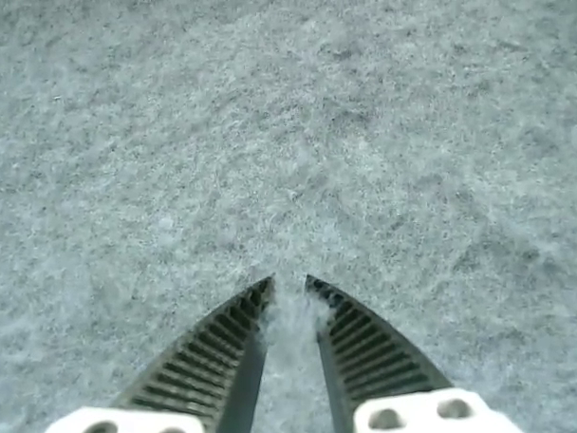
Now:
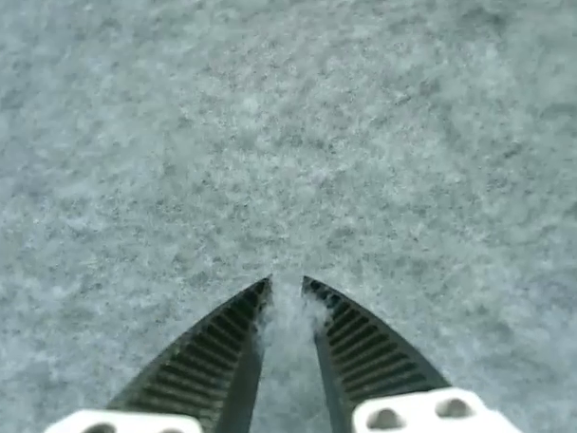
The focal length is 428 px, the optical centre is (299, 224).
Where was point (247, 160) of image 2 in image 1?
[171, 270]
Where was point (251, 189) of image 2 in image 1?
[177, 296]
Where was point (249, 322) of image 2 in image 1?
on the gripper
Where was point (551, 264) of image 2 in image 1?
[451, 316]
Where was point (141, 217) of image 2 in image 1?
[78, 341]
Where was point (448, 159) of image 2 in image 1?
[345, 239]
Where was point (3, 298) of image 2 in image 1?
out of view
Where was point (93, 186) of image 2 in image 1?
[32, 320]
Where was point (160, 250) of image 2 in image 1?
[98, 369]
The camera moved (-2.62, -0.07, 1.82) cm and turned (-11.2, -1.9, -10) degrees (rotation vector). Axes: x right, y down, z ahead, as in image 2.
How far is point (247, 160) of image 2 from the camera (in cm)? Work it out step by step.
In image 1: (171, 270)
Lens distortion: small
Corrected for the turn = (171, 270) rotated by (11.2, 1.9, 10) degrees = (187, 165)
Disparity in x = 187 - 247 = -60 px
Pixels from centre = 187 - 299 = -112 px
Depth = (focal length × move right - pixels from centre × move ahead) / disparity = (428 × (-2.62) - (-112) × 1.82) / (-60) = (-1121.36 - (-203.84)) / (-60) = -917.52 / (-60) = 15.3 cm
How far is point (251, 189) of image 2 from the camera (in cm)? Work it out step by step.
In image 1: (177, 296)
Lens distortion: small
Corrected for the turn = (177, 296) rotated by (11.2, 1.9, 10) degrees = (190, 191)
Disparity in x = 190 - 251 = -61 px
Pixels from centre = 190 - 299 = -109 px
Depth = (focal length × move right - pixels from centre × move ahead) / disparity = (428 × (-2.62) - (-109) × 1.82) / (-61) = (-1121.36 - (-198.38)) / (-61) = -922.98 / (-61) = 15.1 cm
